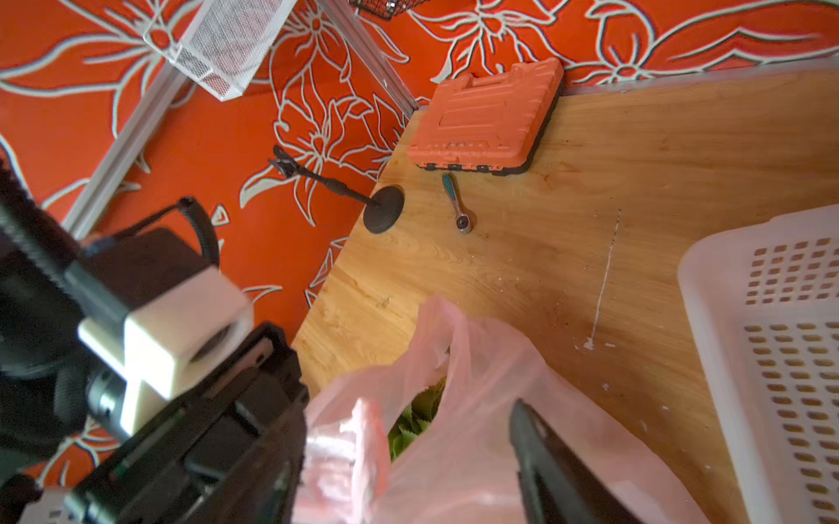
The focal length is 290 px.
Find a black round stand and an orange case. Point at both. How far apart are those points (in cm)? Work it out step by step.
Black round stand: at (380, 215), depth ≈ 68.3 cm
Orange case: at (482, 126), depth ≈ 52.7 cm
Gap across the image ≈ 23.7 cm
Depth gap = 68.3 - 52.7 = 15.6 cm
Straight-line distance = √(gap across the image² + depth gap²) = √(23.7² + 15.6²) = 28.4 cm
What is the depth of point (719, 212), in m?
0.33
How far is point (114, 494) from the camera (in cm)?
11.4
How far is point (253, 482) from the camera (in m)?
0.07
